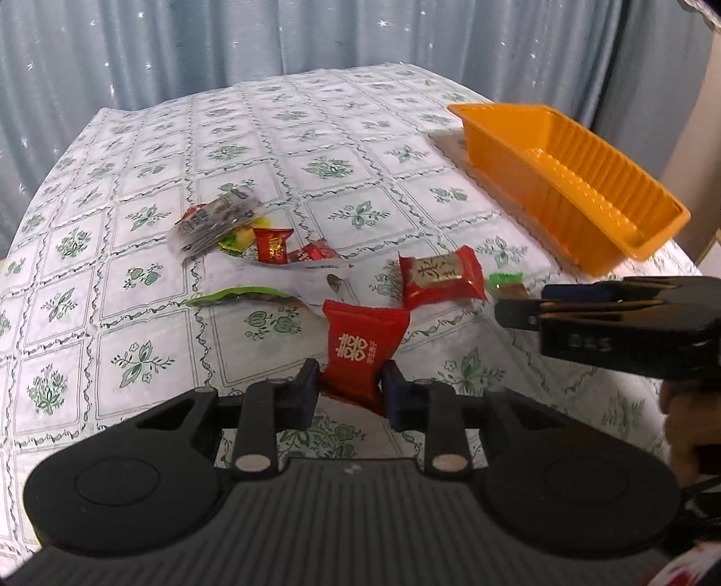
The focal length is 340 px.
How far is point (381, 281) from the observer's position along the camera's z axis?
0.825ft

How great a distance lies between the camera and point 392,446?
17.4 centimetres

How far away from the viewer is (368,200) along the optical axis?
31.8 cm

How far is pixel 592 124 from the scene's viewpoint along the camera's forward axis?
100.2cm

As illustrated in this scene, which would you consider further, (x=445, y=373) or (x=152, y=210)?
(x=152, y=210)

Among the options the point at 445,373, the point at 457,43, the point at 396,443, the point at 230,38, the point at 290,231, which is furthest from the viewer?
the point at 457,43

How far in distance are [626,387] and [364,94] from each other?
561 mm

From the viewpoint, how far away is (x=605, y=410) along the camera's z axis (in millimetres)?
177

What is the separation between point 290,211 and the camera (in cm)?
30.6

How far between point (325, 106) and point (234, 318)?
39.5 centimetres

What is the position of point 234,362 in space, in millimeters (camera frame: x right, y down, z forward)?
(-76, 49, 205)

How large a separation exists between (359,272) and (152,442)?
0.21 meters

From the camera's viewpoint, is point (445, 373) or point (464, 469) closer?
point (464, 469)

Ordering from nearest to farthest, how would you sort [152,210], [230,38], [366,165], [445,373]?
[445,373] → [152,210] → [366,165] → [230,38]

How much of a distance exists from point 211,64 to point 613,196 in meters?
0.81

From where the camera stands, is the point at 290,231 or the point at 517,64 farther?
the point at 517,64

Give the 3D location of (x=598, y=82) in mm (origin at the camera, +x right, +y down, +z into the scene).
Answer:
(960, -788, 860)

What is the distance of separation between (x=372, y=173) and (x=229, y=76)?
51.1cm

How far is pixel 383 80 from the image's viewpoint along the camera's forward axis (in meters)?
0.59

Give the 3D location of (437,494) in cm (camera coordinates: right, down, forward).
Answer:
(1.6, 3.8, 5.2)

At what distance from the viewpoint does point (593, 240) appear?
9.00 inches

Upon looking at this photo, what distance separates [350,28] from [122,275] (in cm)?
75.9

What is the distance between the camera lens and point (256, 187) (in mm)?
329
